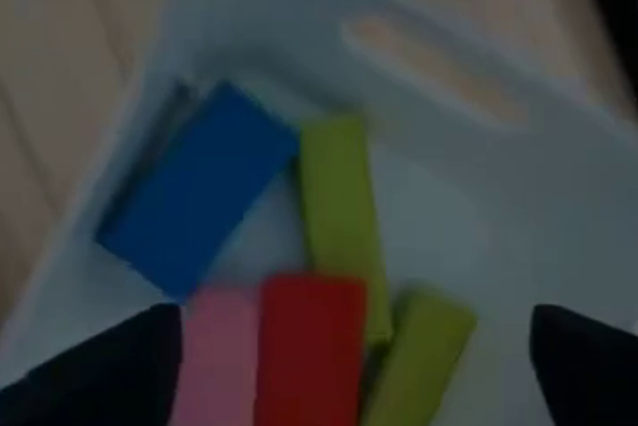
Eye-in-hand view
Prompt: Hey, how wide's the blue block seen at (235, 147)?
Options: 1.8 cm | 0.7 cm | 1.1 cm | 2.9 cm
Response: 2.9 cm

Prompt: How long is the blue block seen at (235, 147), measured along its longest visible side?
Options: 5.9 cm | 11.7 cm | 23.0 cm | 45.5 cm
Response: 5.9 cm

Prompt: Compute the depth of the green block seen at (342, 228) in camera coordinates.
Options: 13.1 cm | 9.0 cm | 19.3 cm | 6.1 cm
Response: 19.3 cm

